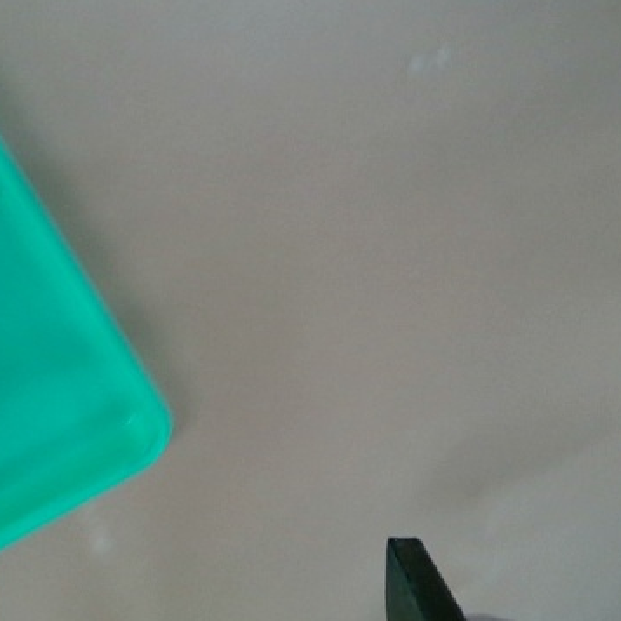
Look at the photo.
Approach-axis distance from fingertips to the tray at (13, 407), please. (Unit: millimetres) 330 mm.
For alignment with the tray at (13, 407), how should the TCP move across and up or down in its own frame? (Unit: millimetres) Left: 153 mm, then down: 48 mm.
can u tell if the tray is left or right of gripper Left.
